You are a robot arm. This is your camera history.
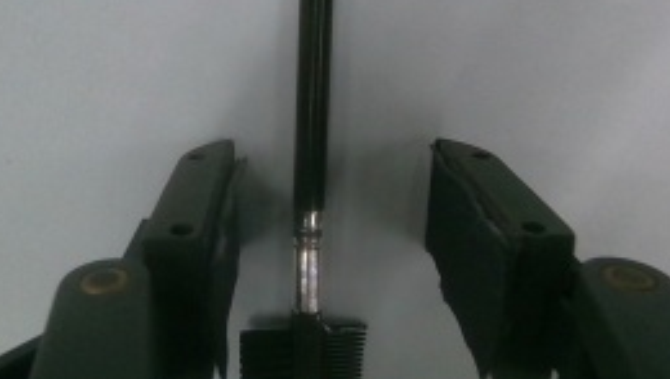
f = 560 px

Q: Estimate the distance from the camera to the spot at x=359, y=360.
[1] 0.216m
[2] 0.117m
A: [2] 0.117m
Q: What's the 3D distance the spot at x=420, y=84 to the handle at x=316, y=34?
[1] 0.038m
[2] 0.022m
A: [2] 0.022m
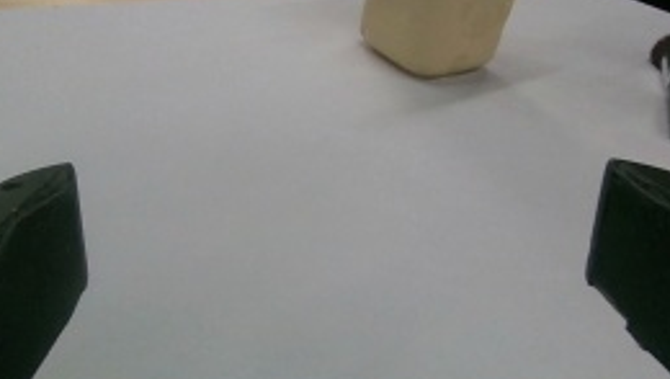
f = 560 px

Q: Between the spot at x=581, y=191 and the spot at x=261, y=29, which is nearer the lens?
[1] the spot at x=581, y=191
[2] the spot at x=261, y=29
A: [1] the spot at x=581, y=191
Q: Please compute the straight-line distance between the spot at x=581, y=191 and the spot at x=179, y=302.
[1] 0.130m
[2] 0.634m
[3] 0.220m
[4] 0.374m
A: [3] 0.220m
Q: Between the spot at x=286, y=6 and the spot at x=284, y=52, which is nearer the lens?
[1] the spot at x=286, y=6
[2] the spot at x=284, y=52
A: [2] the spot at x=284, y=52
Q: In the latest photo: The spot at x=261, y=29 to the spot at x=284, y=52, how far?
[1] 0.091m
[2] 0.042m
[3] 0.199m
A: [2] 0.042m
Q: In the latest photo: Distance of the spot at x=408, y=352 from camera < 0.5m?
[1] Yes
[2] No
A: [1] Yes
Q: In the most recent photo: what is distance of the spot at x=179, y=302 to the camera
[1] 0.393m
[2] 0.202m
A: [2] 0.202m
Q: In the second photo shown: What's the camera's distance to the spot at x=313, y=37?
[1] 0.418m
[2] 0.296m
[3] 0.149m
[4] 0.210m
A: [1] 0.418m
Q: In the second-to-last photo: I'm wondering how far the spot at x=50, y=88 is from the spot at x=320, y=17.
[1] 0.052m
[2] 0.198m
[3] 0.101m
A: [1] 0.052m
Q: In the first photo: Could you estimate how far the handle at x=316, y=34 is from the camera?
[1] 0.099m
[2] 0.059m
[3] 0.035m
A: [1] 0.099m
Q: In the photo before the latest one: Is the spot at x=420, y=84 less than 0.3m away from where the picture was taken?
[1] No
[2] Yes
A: [2] Yes
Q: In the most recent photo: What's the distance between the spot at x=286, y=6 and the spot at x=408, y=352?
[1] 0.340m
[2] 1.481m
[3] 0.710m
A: [1] 0.340m
